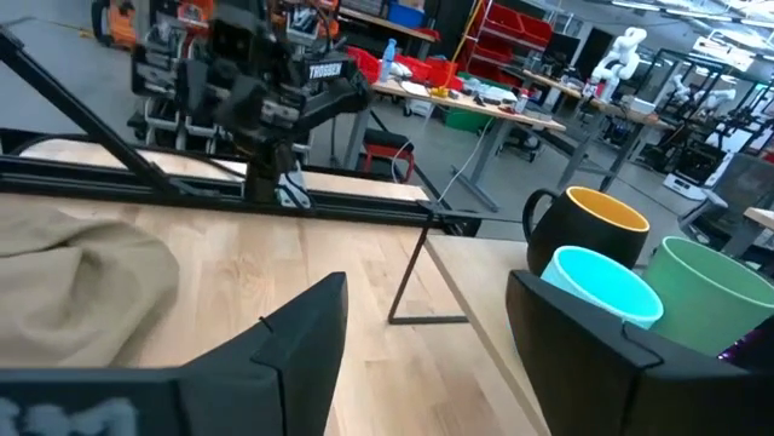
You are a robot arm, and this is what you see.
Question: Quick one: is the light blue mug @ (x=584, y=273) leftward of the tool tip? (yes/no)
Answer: No

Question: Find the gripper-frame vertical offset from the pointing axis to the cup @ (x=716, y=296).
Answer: Down: 9 centimetres

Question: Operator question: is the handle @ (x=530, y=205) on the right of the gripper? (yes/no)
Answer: Yes

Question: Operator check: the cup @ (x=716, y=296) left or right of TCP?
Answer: Right

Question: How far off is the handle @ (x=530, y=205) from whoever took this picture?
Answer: 48 centimetres

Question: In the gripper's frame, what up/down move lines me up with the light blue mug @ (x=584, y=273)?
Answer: Down: 11 centimetres

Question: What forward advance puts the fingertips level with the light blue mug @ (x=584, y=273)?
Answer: 20 centimetres

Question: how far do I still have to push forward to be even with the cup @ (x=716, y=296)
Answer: 14 centimetres

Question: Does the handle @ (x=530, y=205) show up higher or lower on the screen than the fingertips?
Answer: Higher

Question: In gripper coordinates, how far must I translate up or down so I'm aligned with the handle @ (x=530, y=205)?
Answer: Down: 10 centimetres

